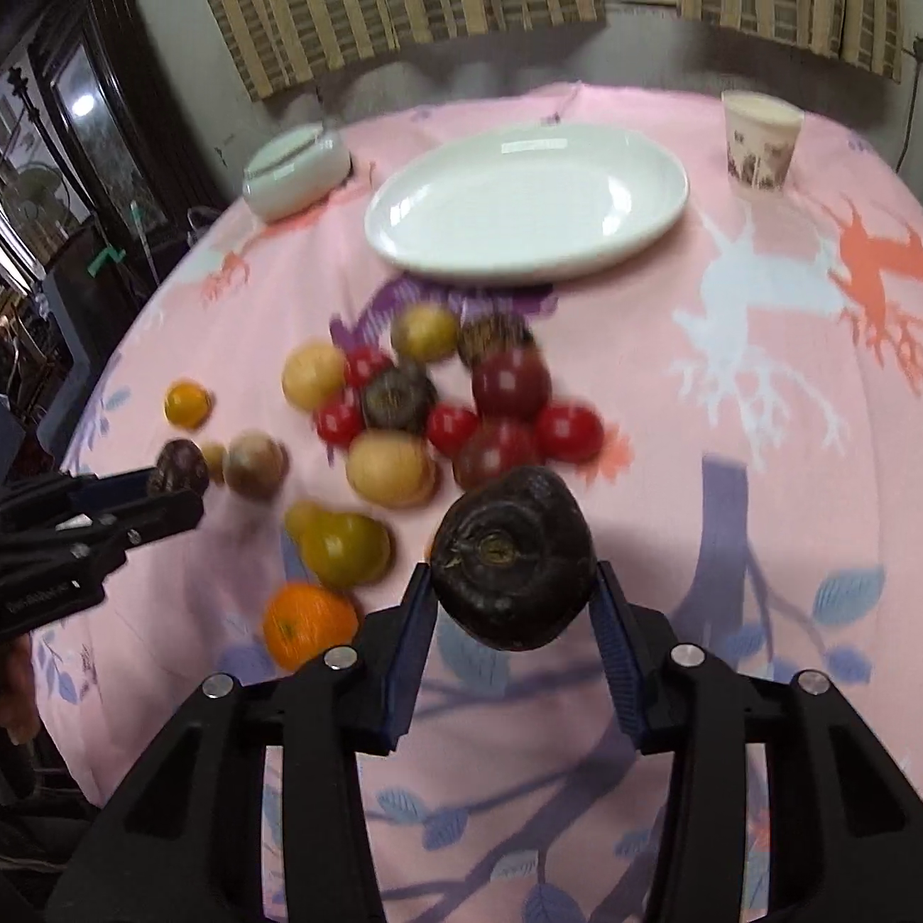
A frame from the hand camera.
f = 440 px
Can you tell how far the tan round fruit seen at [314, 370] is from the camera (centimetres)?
23.4 cm
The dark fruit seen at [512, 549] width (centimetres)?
4.3 cm
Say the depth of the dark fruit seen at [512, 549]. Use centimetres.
10.7 cm
